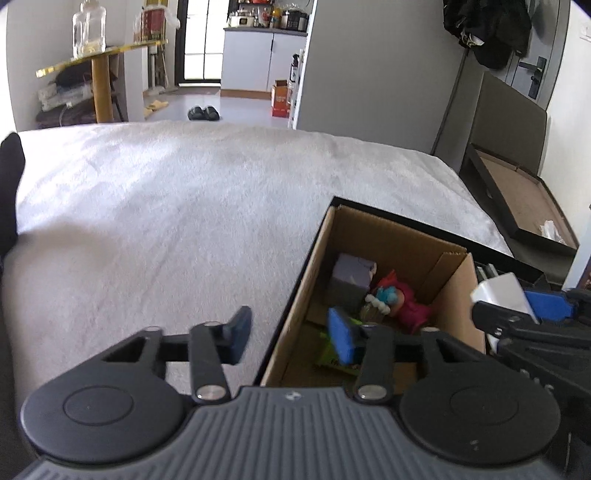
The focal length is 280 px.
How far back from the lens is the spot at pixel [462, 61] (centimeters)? 109.3 centimeters
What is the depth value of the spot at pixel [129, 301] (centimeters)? 25.6 centimeters
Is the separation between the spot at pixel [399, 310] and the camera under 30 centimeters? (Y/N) Y
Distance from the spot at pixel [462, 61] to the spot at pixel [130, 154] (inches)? 67.7 inches
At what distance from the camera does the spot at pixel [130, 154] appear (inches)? 19.7 inches
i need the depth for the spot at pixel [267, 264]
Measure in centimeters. 32.4 centimeters
